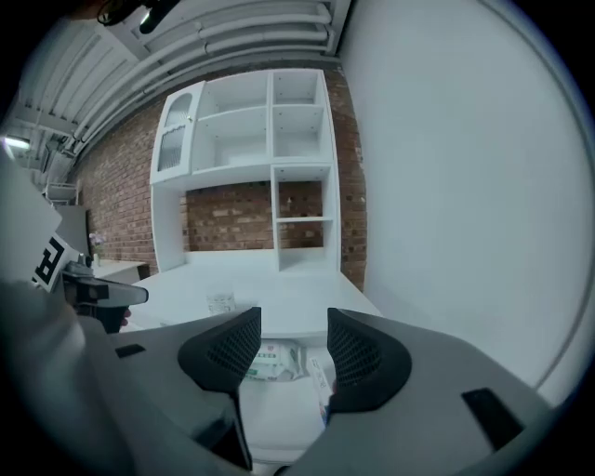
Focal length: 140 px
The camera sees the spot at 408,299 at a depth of 52 centimeters.
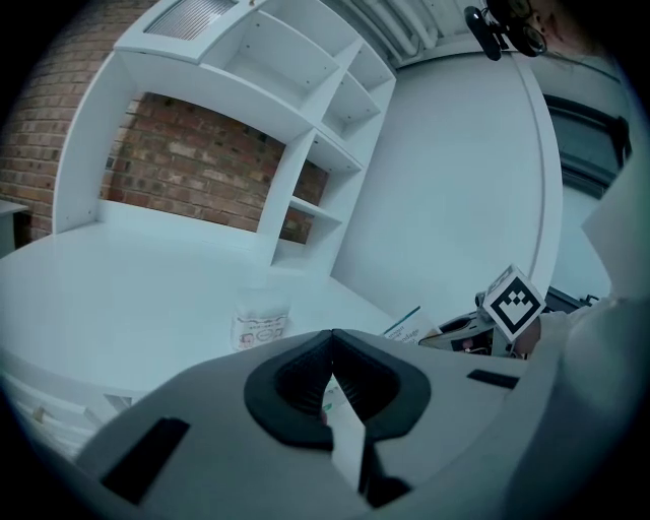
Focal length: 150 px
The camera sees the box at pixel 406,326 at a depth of 23 centimeters.
